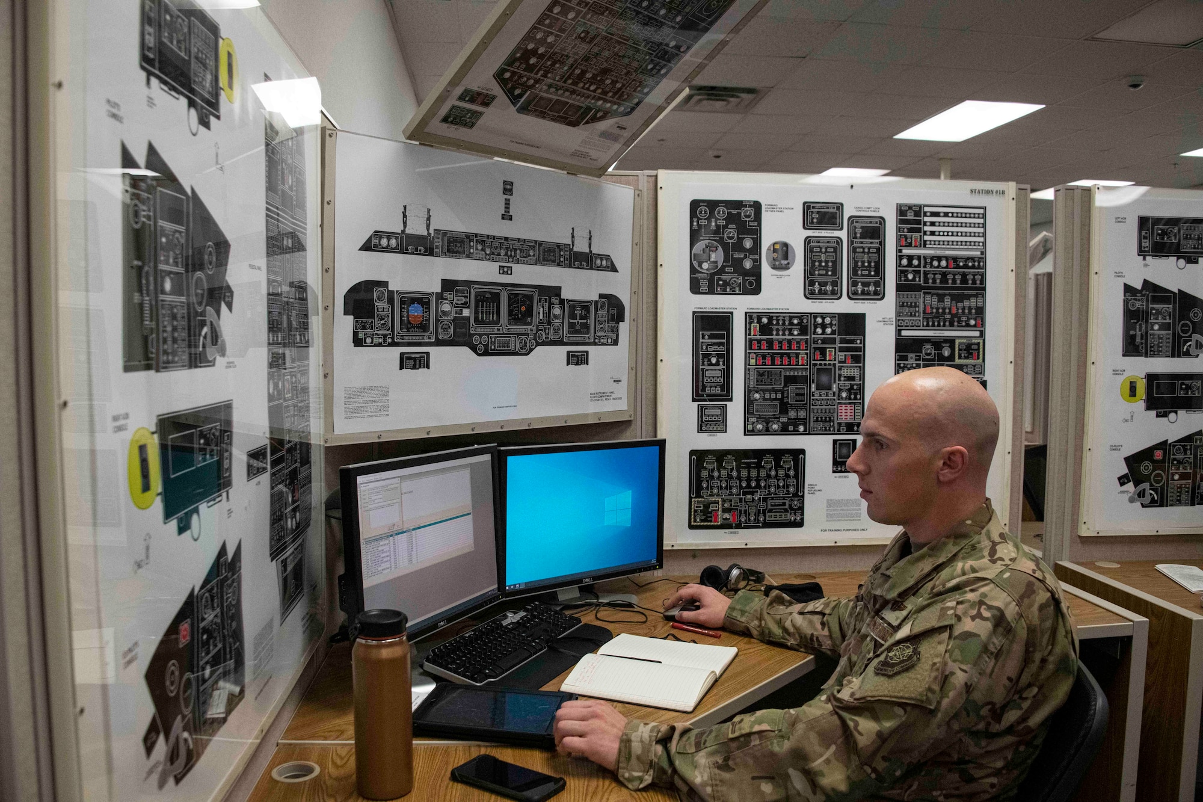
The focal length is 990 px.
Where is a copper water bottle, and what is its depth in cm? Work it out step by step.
Position in the image: (382, 706)
Endpoints: (380, 609), (385, 797)
Size in the image = sqrt((385 - 380)^2 + (797 - 609)^2) = 188 px
Real size: about 24.0 cm
Distance = focal length * real size / size in the image = 990 * 24.0 / 188 = 126.4 cm
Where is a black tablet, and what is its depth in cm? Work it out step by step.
Position in the image: (489, 714)
Endpoints: (414, 712), (575, 697)
Size in the image = sqrt((575 - 414)^2 + (712 - 697)^2) = 162 px
Real size: about 24.3 cm
Distance = focal length * real size / size in the image = 990 * 24.3 / 162 = 148.5 cm
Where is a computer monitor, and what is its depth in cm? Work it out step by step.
Position in the image: (421, 535)
Endpoints: (409, 636), (443, 453)
Size in the image = sqrt((443 - 409)^2 + (636 - 453)^2) = 186 px
Real size: about 32.2 cm
Distance = focal length * real size / size in the image = 990 * 32.2 / 186 = 171.4 cm
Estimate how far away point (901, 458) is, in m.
1.59
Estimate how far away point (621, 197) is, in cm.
223.6
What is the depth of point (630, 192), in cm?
225.7
